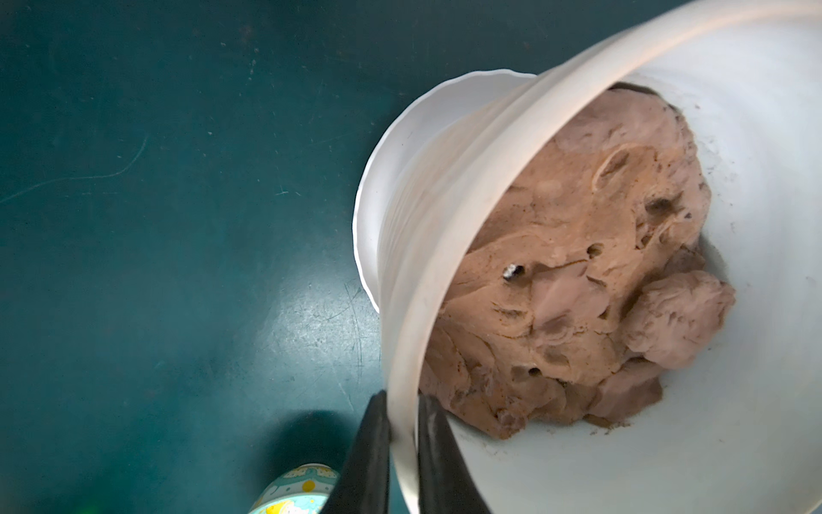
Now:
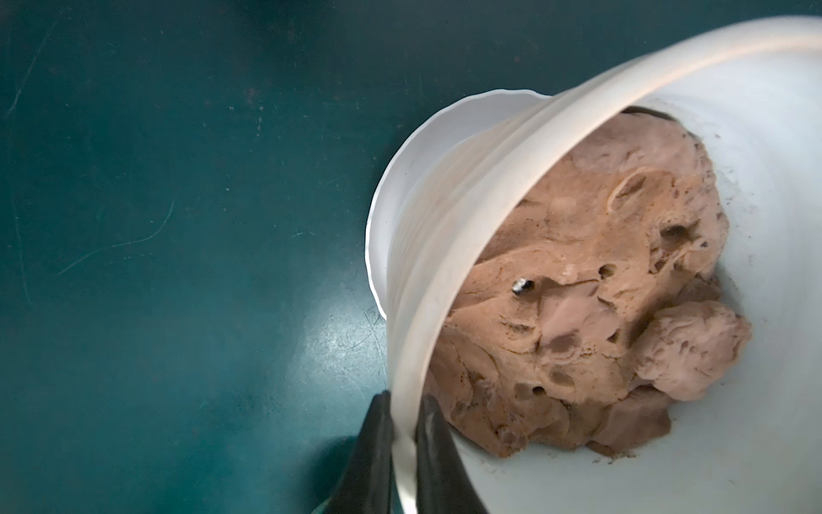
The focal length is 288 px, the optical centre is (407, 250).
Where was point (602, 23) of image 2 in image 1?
[611, 23]
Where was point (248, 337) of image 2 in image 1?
[217, 297]
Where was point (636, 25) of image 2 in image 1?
hidden
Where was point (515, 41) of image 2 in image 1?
[526, 25]
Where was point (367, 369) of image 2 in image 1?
[341, 342]
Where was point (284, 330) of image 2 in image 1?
[257, 293]
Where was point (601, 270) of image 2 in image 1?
[589, 250]
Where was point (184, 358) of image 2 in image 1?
[143, 312]
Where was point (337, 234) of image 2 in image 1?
[324, 199]
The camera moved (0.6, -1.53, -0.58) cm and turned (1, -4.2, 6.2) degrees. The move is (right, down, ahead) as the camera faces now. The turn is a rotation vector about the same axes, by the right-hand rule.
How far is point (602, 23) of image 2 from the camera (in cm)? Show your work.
In image 1: (611, 23)
Lens distortion: small, but non-square pixels can throw off triangulation
Estimated depth ≈ 21.7 cm
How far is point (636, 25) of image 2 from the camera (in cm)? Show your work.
In image 1: hidden, so can't triangulate
Estimated depth ≈ 21.9 cm
